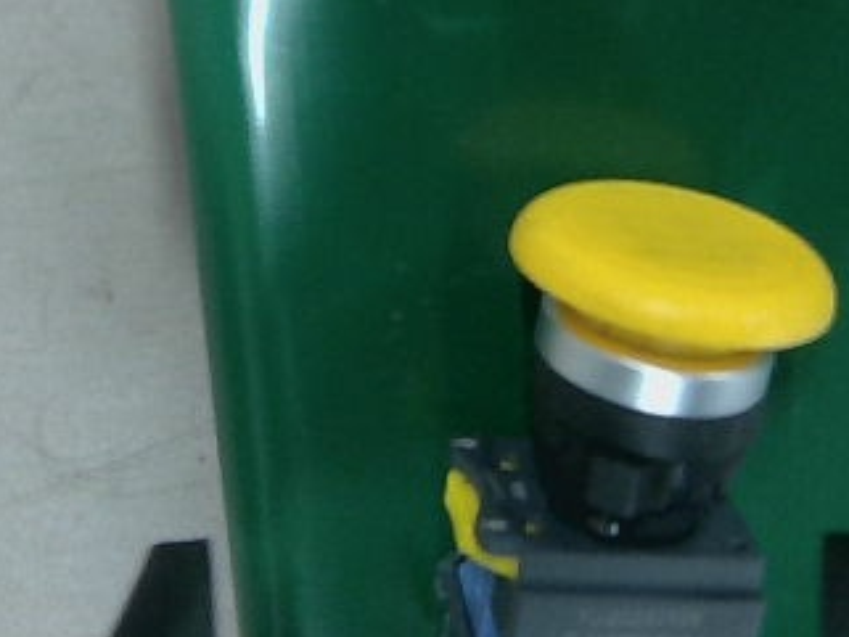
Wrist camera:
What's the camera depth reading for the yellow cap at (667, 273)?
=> About 148 millimetres.
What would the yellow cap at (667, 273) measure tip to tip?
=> About 41 millimetres.
